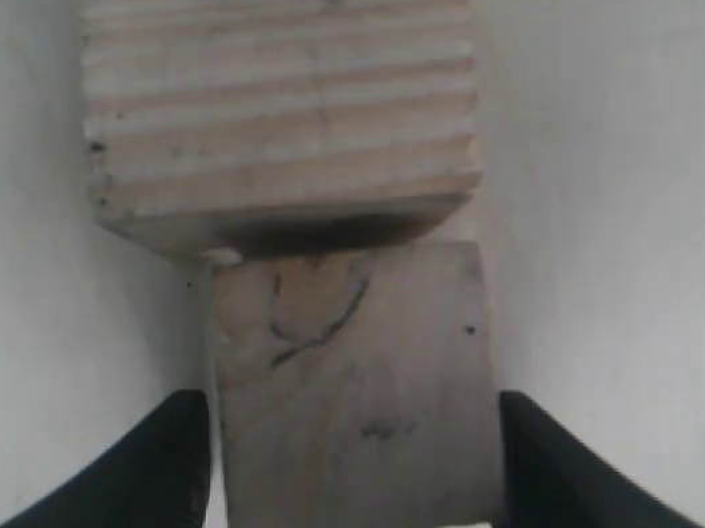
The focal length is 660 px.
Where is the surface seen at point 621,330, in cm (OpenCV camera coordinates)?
(5.3, 1.3, 13.2)

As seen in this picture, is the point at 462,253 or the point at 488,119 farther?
the point at 488,119

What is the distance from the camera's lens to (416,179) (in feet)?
0.258

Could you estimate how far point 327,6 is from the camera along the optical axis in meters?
0.079

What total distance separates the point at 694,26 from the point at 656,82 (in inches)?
0.59

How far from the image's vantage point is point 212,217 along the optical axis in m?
0.079

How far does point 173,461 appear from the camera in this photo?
96mm

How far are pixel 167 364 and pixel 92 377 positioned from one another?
14mm

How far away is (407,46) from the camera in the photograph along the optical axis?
0.079 m

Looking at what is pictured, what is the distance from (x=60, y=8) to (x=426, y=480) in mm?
113

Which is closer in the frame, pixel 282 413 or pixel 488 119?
pixel 282 413

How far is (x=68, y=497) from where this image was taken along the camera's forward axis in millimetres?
81

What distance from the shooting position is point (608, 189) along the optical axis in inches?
5.27

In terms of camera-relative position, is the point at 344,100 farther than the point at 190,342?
No

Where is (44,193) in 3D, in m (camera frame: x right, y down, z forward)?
(-0.060, -0.014, 0.128)

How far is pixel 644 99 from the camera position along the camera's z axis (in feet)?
0.445

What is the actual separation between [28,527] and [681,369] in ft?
0.382

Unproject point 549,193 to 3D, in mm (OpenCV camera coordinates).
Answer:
(39, -14, 133)

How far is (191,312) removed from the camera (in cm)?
12.7
